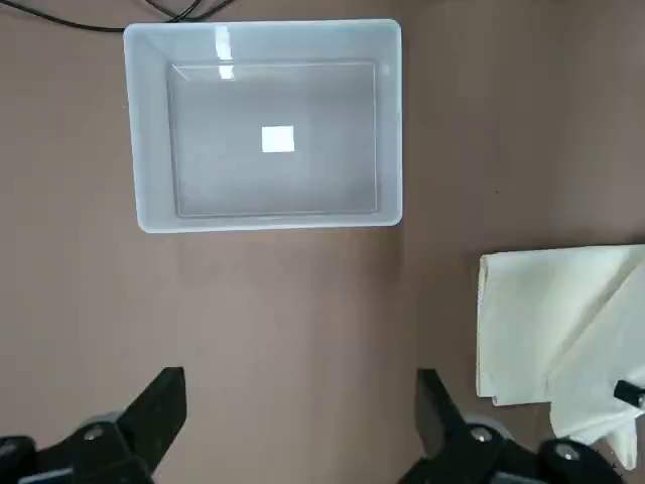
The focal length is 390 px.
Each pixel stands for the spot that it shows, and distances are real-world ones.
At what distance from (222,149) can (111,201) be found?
17.9 cm

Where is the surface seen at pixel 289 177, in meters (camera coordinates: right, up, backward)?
(-0.050, 0.101, -0.570)

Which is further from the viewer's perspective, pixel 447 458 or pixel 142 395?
pixel 142 395

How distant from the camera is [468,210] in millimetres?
579

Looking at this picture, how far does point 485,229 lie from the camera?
58.3 cm

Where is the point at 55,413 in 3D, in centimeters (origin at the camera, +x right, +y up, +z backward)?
(-41.6, -25.8, -60.1)

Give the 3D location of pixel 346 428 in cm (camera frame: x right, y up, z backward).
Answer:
(3.5, -28.4, -61.4)

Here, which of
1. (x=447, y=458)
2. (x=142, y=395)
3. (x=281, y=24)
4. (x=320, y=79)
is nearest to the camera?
(x=447, y=458)

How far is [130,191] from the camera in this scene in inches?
22.23

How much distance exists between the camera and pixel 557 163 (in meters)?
0.574

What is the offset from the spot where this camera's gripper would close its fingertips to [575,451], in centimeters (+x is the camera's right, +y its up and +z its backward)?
(6.5, 0.5, 6.9)

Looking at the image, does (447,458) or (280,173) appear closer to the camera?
(447,458)

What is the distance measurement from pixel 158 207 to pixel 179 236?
0.065m

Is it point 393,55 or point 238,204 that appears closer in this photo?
point 393,55

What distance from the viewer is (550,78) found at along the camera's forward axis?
1.833 feet

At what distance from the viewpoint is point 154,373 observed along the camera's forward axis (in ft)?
1.959

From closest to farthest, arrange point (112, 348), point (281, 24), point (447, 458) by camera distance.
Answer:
point (447, 458) < point (281, 24) < point (112, 348)

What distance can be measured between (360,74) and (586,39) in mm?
326

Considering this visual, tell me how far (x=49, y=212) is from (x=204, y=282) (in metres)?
0.245

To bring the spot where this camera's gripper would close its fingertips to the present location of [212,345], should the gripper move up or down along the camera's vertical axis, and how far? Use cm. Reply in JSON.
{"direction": "down", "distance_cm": 9.8}

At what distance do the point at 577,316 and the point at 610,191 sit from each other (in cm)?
19.4

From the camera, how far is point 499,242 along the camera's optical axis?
0.586 metres

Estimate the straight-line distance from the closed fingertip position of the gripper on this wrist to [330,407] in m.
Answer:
0.496

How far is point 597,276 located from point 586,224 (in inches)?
3.16

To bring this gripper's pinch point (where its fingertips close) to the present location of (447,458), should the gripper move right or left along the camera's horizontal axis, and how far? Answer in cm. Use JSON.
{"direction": "right", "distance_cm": 3.5}

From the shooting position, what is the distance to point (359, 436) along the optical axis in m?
0.616

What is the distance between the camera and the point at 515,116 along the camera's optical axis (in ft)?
1.851
